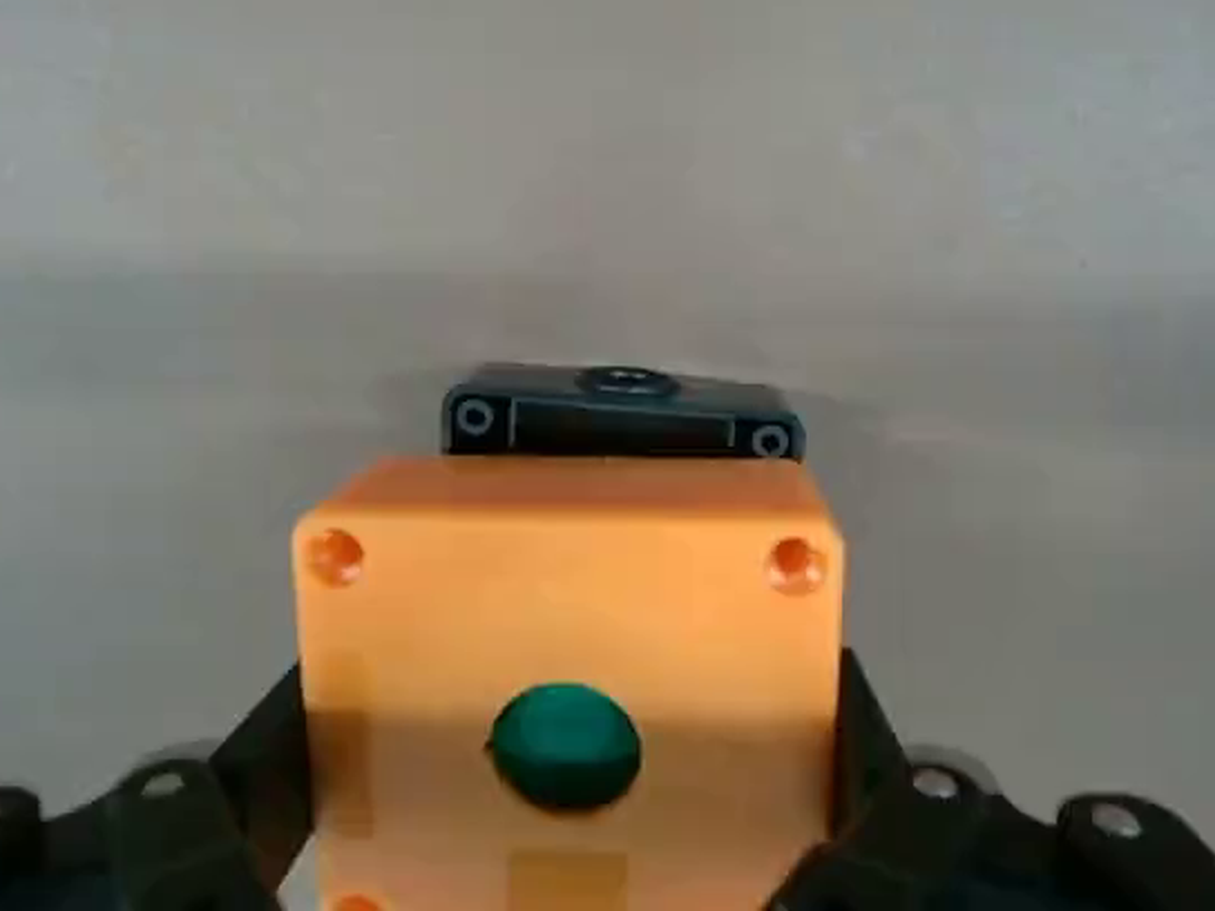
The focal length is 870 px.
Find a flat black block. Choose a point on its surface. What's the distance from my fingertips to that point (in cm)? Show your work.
Where the fingertips would meet: at (585, 668), depth ≈ 15.6 cm
Flat black block: at (626, 414), depth ≈ 16.5 cm
Ahead = object depth - fingertip depth = 16.5 - 15.6 = 0.9 cm
Right of the fingertips ≈ 0.7 cm
Down from the fingertips ≈ -4.6 cm
Straight-line distance = √(ahead² + right² + down²) = √(0.9² + 0.7² + (-4.6)²) = 4.7 cm
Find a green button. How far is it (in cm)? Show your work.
Pixel: (566, 746)
Edge pixels: (506, 707), (628, 788)
Size in the image = √((628 - 506)² + (788 - 707)²) = 146 px
Physical size ≈ 2.1 cm
Depth = focal length · physical size / size in the image = 870 · 2.1 / 146 = 12.5 cm
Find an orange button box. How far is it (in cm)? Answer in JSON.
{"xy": [561, 597], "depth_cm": 12.2}
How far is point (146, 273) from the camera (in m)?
0.194
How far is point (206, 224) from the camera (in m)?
0.191
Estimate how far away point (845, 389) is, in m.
0.194
